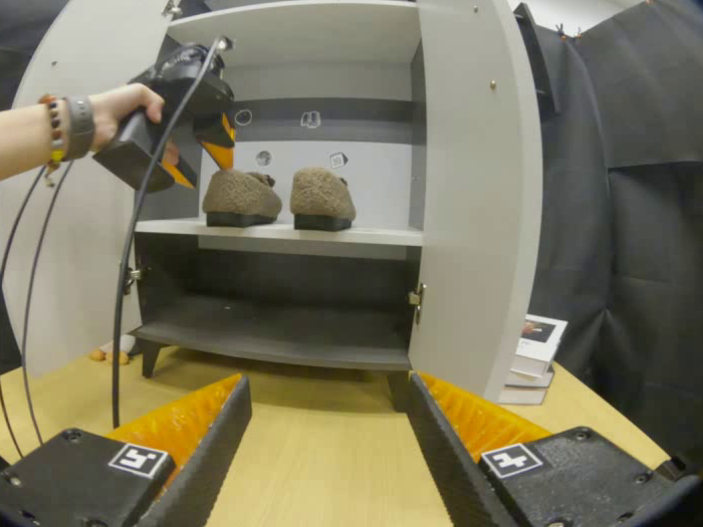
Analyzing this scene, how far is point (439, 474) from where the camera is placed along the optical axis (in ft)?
0.303

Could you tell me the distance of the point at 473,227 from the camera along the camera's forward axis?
24.9 cm

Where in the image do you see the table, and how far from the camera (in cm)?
(324, 498), 28.1 cm

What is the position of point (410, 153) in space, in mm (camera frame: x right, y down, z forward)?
(132, -273, 661)

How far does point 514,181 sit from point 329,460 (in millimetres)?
417

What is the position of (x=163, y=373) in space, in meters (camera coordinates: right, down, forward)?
(-0.355, 0.245, 0.506)

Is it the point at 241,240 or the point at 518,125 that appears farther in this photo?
the point at 241,240

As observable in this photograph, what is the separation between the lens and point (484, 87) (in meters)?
0.202

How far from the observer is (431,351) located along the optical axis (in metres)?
0.339

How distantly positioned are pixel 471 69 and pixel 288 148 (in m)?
0.528

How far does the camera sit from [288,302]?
2.220 ft

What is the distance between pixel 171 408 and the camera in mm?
104

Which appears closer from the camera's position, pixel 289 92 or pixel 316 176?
pixel 316 176

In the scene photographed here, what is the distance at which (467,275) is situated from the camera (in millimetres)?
259

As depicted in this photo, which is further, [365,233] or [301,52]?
[301,52]

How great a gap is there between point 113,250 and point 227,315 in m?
0.252

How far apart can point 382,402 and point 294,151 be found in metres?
0.608

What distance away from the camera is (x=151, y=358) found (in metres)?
0.483
